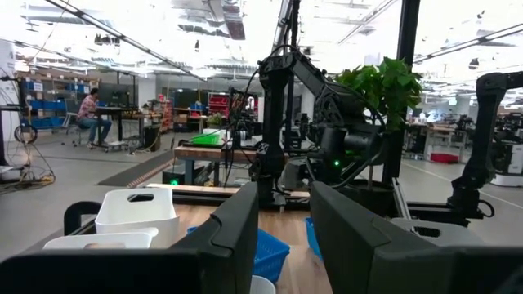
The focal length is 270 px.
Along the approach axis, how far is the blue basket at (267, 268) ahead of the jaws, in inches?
8.5
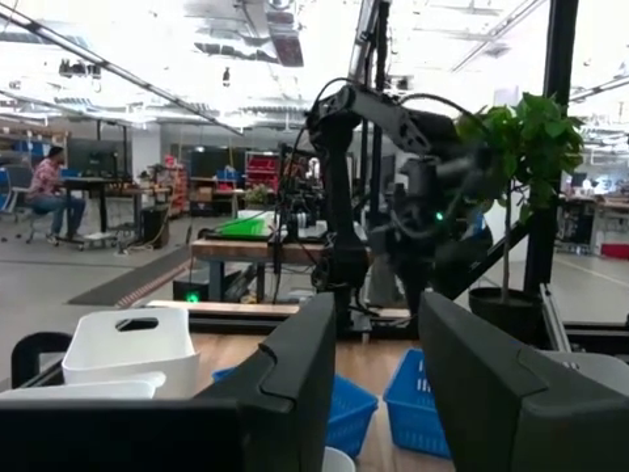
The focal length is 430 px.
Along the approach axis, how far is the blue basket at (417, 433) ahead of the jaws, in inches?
10.0
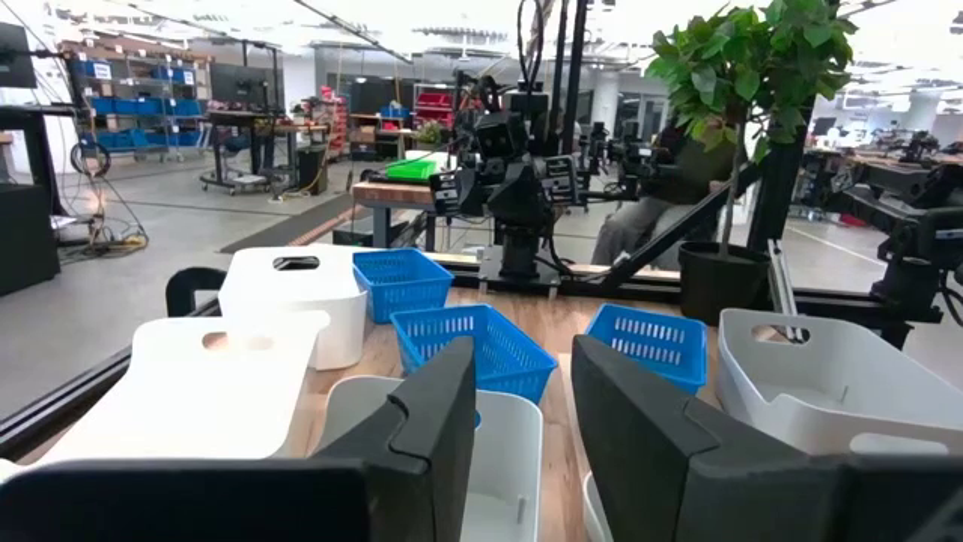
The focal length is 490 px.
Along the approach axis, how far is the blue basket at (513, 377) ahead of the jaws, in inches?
10.0
